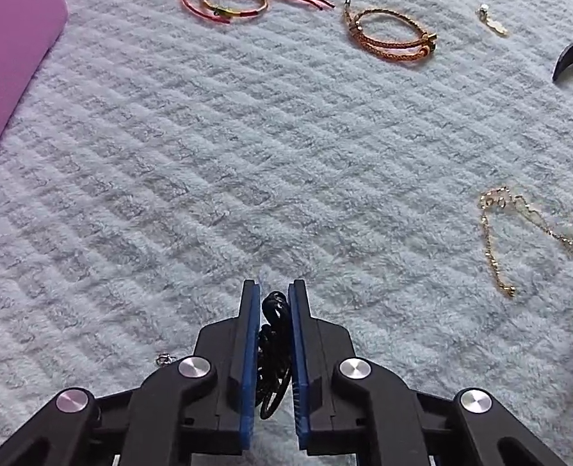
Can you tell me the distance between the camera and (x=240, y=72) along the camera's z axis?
20.8 centimetres

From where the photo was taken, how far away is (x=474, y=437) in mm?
62

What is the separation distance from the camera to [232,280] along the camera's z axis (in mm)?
156

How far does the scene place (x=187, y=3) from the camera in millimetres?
236

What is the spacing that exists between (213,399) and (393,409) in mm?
37

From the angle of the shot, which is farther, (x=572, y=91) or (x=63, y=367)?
(x=572, y=91)

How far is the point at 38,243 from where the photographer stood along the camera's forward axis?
15.7cm

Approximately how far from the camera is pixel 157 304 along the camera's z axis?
150mm

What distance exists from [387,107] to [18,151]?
0.21 m

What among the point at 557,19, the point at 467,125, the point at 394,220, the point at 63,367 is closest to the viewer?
the point at 63,367

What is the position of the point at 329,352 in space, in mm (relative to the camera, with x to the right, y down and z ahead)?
(10, 29, 92)

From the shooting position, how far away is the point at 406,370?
0.462 ft

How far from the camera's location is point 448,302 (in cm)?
15.3

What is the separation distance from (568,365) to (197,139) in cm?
21.0

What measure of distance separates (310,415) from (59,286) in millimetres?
128

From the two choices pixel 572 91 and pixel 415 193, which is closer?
pixel 415 193

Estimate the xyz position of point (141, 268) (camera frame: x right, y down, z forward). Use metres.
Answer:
(-0.060, 0.016, 0.156)

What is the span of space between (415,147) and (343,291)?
86 millimetres

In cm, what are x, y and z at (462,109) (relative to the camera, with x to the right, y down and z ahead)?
(10.3, -6.9, 20.3)

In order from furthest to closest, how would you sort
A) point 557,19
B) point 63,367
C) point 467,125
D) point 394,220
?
1. point 557,19
2. point 467,125
3. point 394,220
4. point 63,367

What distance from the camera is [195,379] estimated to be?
78mm

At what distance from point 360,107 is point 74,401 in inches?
7.36

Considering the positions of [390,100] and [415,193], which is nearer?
[415,193]
